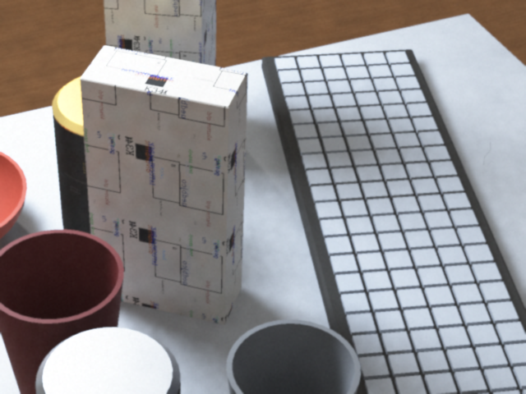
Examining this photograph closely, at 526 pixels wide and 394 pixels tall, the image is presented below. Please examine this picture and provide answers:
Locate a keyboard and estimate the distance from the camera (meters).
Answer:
[395,226], 0.883 meters

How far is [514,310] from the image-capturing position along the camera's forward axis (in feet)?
2.694

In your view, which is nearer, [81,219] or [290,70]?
[81,219]

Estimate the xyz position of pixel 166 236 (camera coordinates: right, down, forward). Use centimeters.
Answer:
(-6.1, 2.5, 79.0)

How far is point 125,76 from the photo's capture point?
2.409 ft

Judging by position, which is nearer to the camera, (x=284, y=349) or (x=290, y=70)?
(x=284, y=349)

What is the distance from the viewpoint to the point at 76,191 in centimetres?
84.1

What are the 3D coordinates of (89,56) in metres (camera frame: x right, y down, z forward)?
(-0.316, -0.257, 2.283)

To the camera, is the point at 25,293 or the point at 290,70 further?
the point at 290,70

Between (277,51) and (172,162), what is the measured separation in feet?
5.206

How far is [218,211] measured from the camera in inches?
30.11

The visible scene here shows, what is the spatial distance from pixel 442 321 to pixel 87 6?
5.671ft

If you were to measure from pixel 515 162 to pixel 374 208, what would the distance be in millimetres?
142

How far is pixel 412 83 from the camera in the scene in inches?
40.26

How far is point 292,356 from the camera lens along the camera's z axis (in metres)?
0.699

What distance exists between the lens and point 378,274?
84.4 cm

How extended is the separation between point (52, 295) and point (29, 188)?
7.11 inches

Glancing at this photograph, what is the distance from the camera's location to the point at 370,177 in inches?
36.41
